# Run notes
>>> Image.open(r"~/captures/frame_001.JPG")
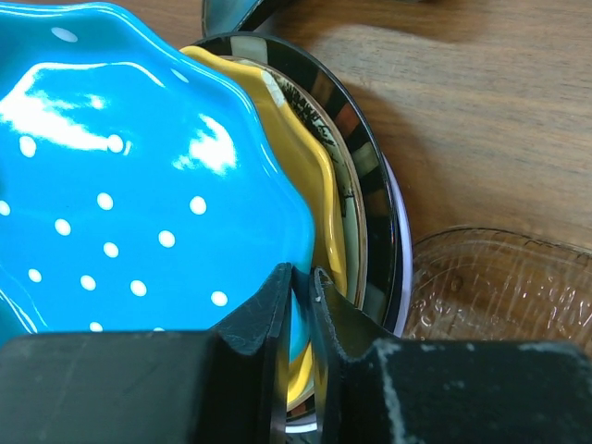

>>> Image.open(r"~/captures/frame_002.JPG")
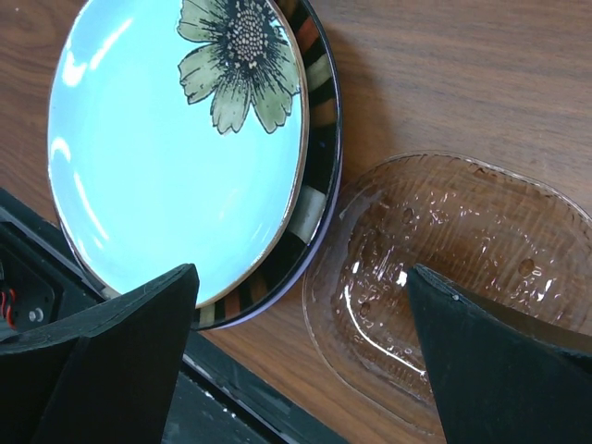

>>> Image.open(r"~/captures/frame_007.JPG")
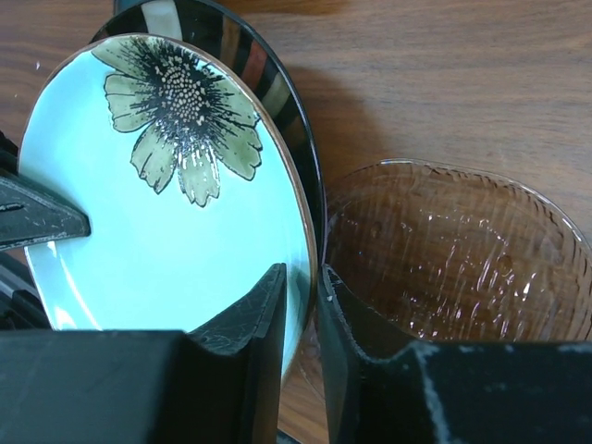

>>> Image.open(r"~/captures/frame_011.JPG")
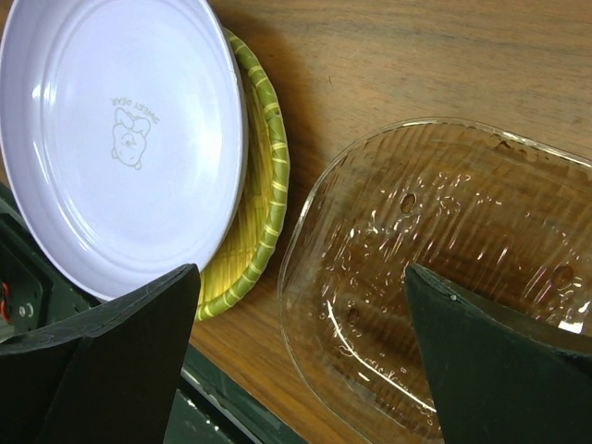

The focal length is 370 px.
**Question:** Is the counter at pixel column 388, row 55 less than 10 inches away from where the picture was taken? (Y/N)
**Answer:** Y

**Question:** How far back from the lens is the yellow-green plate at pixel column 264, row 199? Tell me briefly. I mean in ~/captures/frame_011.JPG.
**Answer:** It's about 7.2 inches away.

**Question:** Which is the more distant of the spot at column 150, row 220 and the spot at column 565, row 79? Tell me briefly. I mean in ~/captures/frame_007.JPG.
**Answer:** The spot at column 150, row 220 lies farther out.

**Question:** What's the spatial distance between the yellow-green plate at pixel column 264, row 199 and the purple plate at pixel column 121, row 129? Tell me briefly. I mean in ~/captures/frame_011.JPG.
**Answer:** My estimate is 4.4 inches.

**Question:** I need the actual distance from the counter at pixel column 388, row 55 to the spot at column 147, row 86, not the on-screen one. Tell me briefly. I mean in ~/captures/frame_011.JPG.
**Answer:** Best guess: 5.4 inches.

